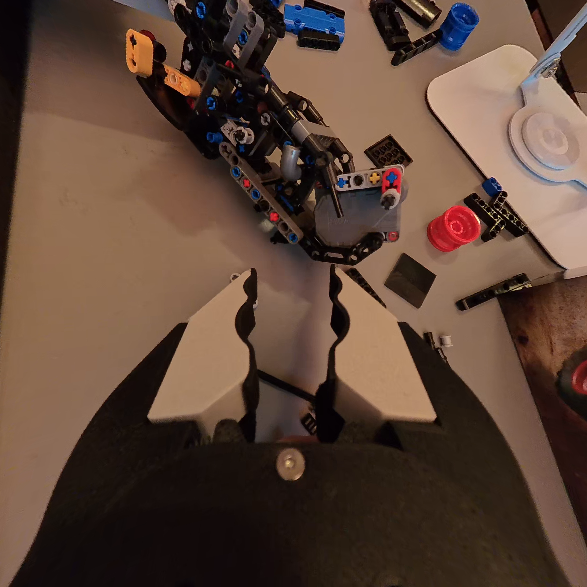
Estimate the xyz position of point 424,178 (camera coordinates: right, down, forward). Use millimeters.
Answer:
(115, -102, 217)

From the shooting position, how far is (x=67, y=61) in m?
0.181

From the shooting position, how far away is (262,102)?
11.8 cm

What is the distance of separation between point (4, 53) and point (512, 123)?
1.339 ft

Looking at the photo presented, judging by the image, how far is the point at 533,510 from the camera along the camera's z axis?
0.047m

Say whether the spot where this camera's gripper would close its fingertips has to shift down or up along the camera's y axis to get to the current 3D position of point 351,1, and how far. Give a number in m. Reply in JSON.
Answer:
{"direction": "up", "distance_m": 0.279}

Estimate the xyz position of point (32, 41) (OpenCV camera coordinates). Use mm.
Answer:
(-190, -184, 179)

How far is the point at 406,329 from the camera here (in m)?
0.090

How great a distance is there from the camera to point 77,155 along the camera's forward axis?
0.169 metres

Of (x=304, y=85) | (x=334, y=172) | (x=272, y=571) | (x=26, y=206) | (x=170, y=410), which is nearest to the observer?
(x=272, y=571)

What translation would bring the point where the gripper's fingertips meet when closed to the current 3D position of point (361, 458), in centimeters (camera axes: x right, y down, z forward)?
(1.3, 4.9, -10.2)

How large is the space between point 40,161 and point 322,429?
10.05 inches

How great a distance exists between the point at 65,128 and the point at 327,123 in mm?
194

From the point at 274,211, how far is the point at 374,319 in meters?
0.086

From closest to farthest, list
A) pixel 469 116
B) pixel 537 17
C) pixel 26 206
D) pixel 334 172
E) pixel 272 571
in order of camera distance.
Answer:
pixel 272 571
pixel 334 172
pixel 26 206
pixel 469 116
pixel 537 17

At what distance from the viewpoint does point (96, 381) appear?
0.469 feet

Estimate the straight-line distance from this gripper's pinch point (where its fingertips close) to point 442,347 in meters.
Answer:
0.129

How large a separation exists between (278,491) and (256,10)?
332 millimetres

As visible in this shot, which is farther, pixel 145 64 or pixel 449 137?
pixel 449 137

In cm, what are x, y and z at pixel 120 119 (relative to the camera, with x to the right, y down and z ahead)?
(-12.6, -12.6, 17.9)

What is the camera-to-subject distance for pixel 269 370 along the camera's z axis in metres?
0.161

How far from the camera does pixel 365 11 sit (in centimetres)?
24.8

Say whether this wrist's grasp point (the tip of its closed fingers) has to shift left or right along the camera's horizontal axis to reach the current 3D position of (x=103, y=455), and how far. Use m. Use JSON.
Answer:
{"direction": "left", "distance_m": 0.042}

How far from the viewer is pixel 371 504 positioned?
4.4cm

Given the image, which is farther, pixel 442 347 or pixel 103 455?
pixel 442 347

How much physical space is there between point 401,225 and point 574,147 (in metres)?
0.207
